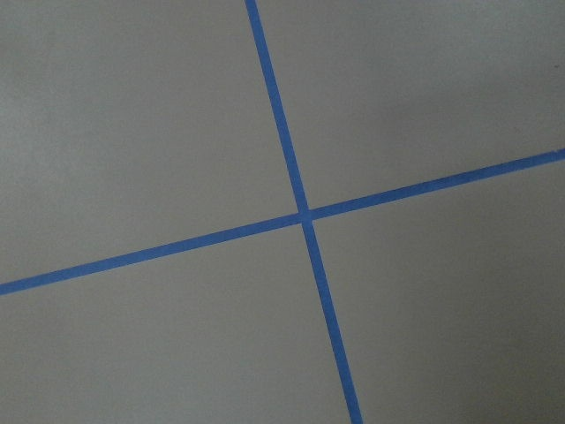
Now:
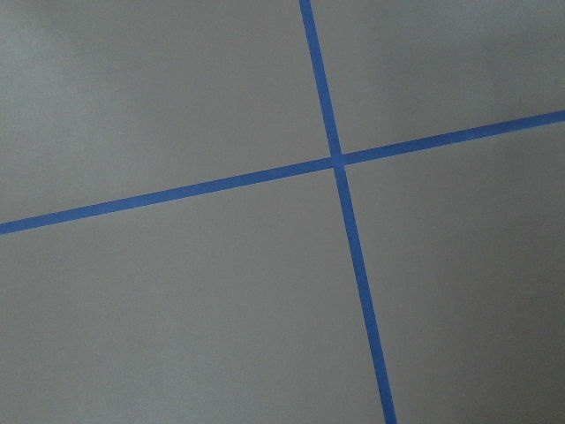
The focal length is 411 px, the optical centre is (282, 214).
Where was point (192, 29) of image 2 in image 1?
[157, 92]
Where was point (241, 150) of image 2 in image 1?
[210, 209]
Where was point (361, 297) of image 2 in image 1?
[334, 351]
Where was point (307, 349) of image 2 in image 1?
[283, 406]
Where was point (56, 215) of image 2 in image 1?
[28, 280]
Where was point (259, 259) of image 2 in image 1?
[231, 317]
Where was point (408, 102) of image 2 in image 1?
[372, 155]
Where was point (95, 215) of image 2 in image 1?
[67, 279]
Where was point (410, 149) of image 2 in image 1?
[376, 202]
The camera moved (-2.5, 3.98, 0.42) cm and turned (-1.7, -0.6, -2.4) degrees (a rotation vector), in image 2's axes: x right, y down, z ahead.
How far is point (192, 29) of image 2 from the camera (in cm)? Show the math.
Match in image 1: (157, 92)
Lens distortion: small
With the camera's turn undone = (157, 92) rotated by (1.7, 0.6, 2.4) degrees = (166, 74)
Parallax in y = 74 − 29 = 45 px
Pixels from centre = 74 − 214 = -140 px
Depth = (focal length × move down − pixels from centre × move ahead) ÷ parallax = (411 × 3.98 − (-140) × 0.42) ÷ 45 = (1635.78 − (-58.8)) ÷ 45 = 1694.58 ÷ 45 = 37.7 cm
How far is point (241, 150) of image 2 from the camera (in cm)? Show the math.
Match in image 1: (210, 209)
Lens distortion: small
With the camera's turn undone = (210, 209) rotated by (1.7, 0.6, 2.4) degrees = (215, 194)
Parallax in y = 194 − 150 = 44 px
Pixels from centre = 194 − 214 = -20 px
Depth = (focal length × move down − pixels from centre × move ahead) ÷ parallax = (411 × 3.98 − (-20) × 0.42) ÷ 44 = (1635.78 − (-8.4)) ÷ 44 = 1644.18 ÷ 44 = 37.4 cm
